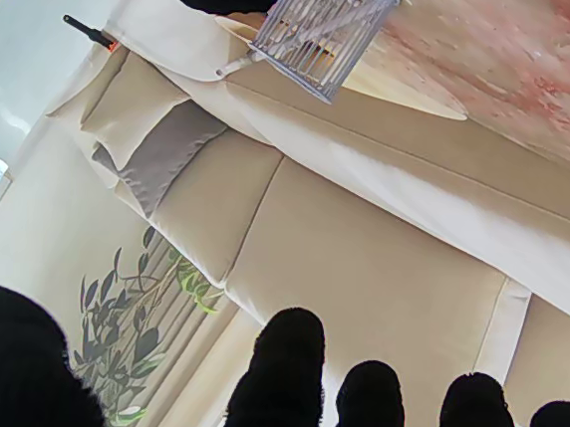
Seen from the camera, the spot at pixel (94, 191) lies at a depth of 110 centimetres.
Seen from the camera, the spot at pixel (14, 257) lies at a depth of 117 centimetres.
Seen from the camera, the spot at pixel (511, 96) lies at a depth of 47 centimetres.
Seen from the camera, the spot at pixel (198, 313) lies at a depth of 85 centimetres.
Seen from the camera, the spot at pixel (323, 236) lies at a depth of 74 centimetres.
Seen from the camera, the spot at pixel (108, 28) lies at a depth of 115 centimetres.
